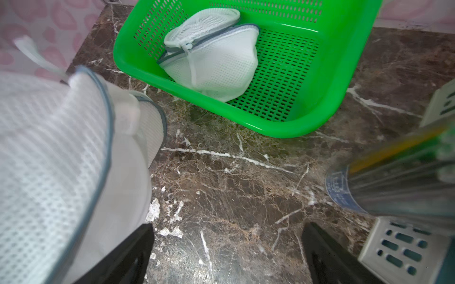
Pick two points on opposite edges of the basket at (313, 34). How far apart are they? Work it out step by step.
Physical span ~ 33.8 cm
Opposite edges: (119, 68), (354, 68)
Span in the image = 354 - 119 = 235 px
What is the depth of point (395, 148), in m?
0.11
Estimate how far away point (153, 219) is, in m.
0.29
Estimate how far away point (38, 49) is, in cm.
45.3
